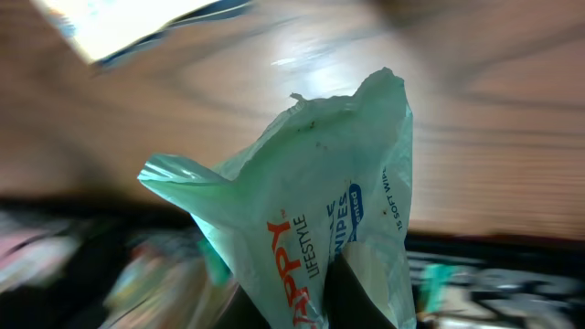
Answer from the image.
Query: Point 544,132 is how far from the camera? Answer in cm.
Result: 19.0 cm
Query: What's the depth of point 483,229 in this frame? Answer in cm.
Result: 26.0 cm
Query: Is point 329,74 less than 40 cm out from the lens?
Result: Yep
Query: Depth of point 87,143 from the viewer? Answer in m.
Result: 0.291 m
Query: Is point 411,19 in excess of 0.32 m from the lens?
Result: Nope
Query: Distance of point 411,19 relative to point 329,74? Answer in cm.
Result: 5.6 cm
